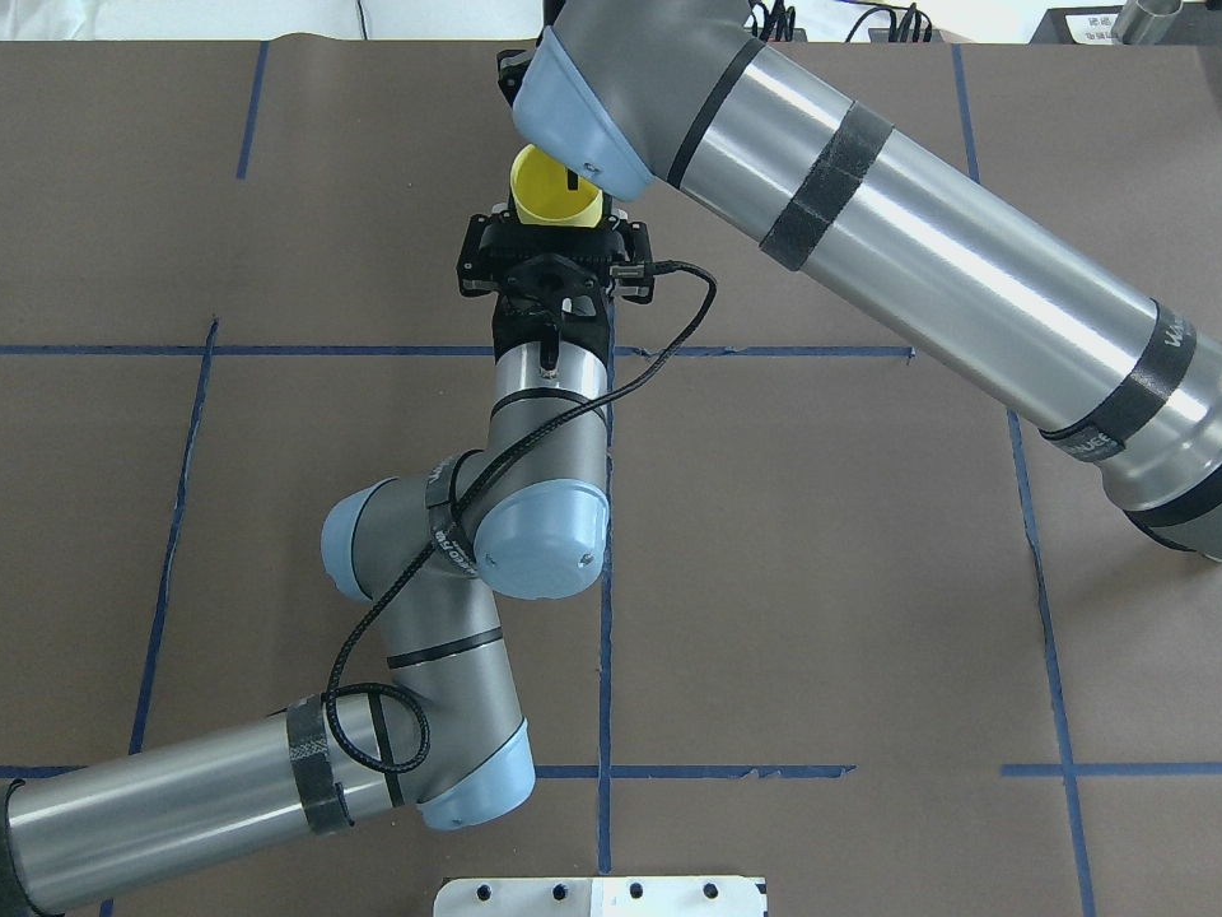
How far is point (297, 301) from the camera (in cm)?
91.3
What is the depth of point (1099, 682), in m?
0.789
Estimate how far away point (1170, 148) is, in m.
0.987
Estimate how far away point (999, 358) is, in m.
0.401
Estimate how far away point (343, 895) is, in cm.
71.9
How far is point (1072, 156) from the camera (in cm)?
98.5
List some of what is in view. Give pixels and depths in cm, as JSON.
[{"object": "yellow plastic cup", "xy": [540, 191], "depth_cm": 63.6}, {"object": "silver metal cup", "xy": [1138, 22], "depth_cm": 107.6}]
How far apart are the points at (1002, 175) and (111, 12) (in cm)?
115.8
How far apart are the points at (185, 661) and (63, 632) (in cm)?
11.4
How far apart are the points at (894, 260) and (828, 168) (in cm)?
5.0
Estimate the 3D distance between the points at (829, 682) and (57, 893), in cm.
57.5
